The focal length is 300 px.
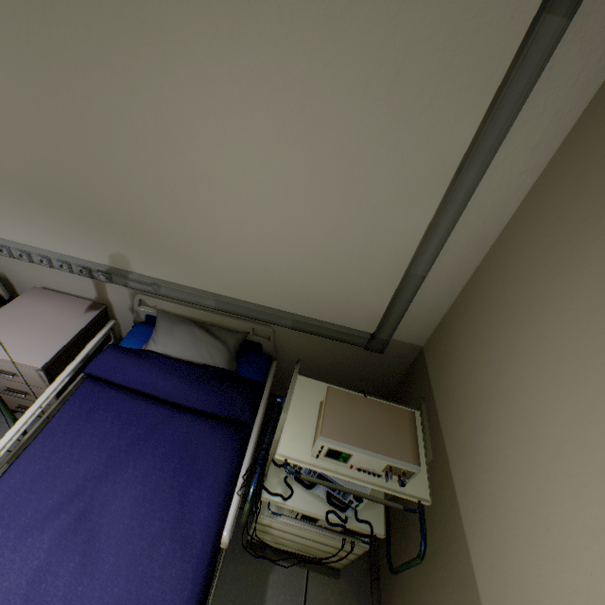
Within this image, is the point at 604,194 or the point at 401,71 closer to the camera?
the point at 604,194

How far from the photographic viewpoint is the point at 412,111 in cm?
120

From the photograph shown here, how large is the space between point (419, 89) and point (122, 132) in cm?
131

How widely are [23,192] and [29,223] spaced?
0.20 m

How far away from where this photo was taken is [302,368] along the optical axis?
2.24 m

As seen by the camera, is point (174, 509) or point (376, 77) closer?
point (376, 77)

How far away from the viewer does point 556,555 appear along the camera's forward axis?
819 millimetres

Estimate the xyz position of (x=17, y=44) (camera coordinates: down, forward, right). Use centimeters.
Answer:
(-107, 125, -118)

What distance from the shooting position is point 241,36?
1134 mm

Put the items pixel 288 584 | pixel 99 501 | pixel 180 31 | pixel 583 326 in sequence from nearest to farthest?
pixel 583 326, pixel 180 31, pixel 99 501, pixel 288 584

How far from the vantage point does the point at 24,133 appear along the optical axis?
1.48 m

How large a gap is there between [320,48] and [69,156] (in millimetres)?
1312

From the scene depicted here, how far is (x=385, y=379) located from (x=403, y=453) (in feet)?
3.96

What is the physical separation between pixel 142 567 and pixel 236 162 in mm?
1734

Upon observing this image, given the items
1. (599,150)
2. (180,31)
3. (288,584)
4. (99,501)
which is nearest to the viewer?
(599,150)

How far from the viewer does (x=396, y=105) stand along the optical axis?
1.19 m

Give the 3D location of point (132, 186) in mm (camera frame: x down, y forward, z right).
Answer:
(-599, 1563, -877)

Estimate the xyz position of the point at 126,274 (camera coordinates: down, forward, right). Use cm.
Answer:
(-17, 188, -110)

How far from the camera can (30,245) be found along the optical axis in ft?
6.24

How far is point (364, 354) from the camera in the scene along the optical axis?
2.06 m

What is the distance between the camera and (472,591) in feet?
3.49

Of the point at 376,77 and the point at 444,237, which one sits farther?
the point at 444,237

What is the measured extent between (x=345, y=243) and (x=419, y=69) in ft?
2.46
